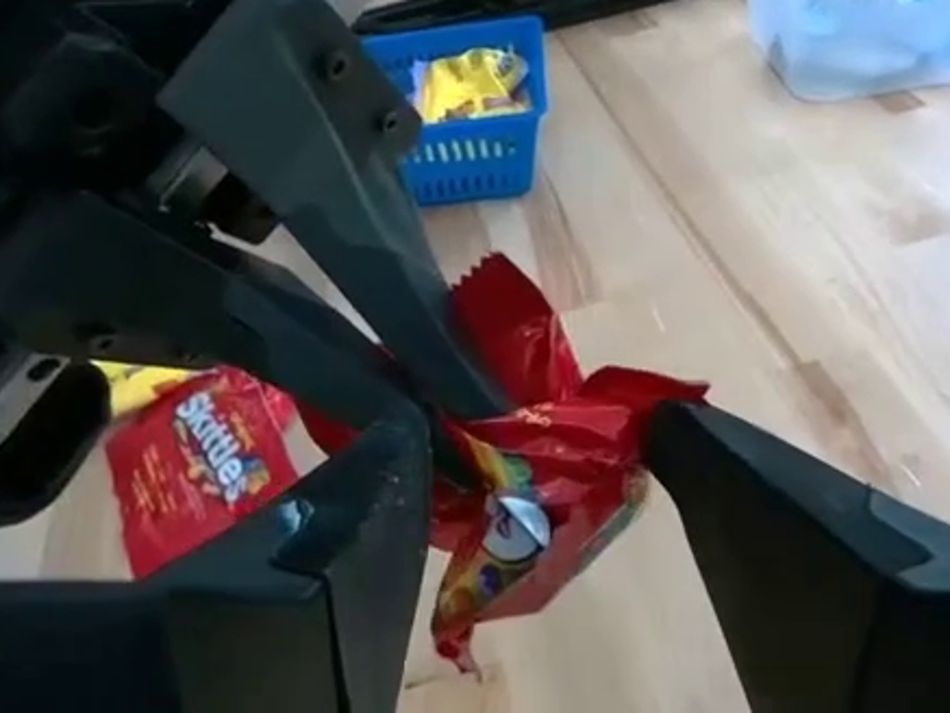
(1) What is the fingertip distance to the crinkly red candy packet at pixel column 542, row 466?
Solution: About 0.007m.
